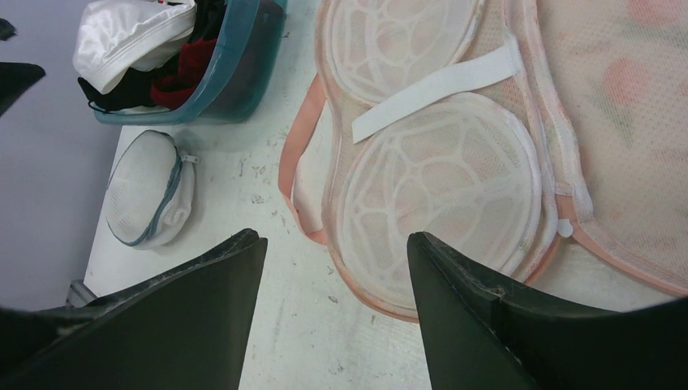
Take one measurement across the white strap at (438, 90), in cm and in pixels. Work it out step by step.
Physical size ≈ 13.9 cm
Edges: (353, 135), (518, 50)
Apparent size = √((518 - 353)² + (135 - 50)²) = 186 px
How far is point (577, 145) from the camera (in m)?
0.194
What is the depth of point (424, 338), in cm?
12.5
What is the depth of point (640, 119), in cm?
19.1
